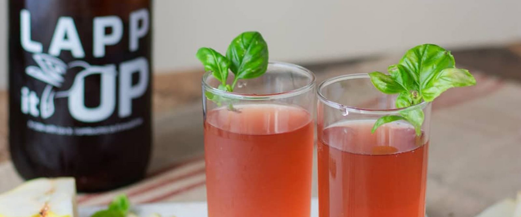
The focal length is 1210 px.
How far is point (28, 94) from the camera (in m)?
0.872
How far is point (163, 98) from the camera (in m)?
1.114
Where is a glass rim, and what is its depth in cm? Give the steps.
Position in the image: (355, 108)
Edge pixels: (316, 87), (423, 108)
Size in the image = √((423 − 316)² + (108 − 87)²) = 109 px
Physical size ≈ 6.2 cm
Distance = focal length × physical size / size in the image = 1210 × 6.2 / 109 = 68.8 cm
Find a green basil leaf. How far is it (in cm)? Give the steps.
Position in the image: (427, 62)
Edge pixels: (400, 64), (453, 56)
Size in the image = √((453 − 400)² + (64 − 56)²) = 54 px
Physical size ≈ 3.0 cm
Distance = focal length × physical size / size in the image = 1210 × 3.0 / 54 = 67.2 cm
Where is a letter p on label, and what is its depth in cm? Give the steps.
Position in the image: (128, 85)
Edge pixels: (122, 117), (139, 57)
Size in the image = √((139 − 122)² + (117 − 57)²) = 62 px
Physical size ≈ 4.5 cm
Distance = focal length × physical size / size in the image = 1210 × 4.5 / 62 = 87.8 cm
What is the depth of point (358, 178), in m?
0.690
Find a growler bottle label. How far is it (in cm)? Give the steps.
Position in the image: (85, 69)
Edge pixels: (20, 100), (148, 32)
Size in the image = √((148 − 20)² + (100 − 32)²) = 145 px
Physical size ≈ 10.3 cm
Distance = focal length × physical size / size in the image = 1210 × 10.3 / 145 = 86.0 cm
